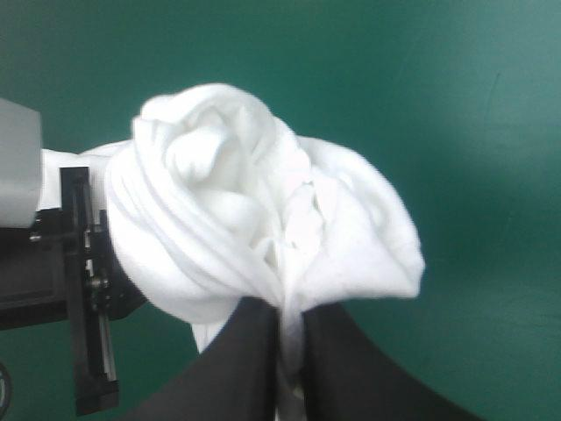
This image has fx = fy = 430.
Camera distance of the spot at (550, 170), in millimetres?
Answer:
186 millimetres.
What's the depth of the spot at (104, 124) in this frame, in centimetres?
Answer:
35.9 centimetres.
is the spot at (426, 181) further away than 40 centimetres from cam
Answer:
No.
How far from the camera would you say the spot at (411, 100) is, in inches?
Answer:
8.5 inches.
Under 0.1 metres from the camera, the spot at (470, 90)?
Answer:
No.
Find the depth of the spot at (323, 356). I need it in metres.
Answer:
0.078 metres.
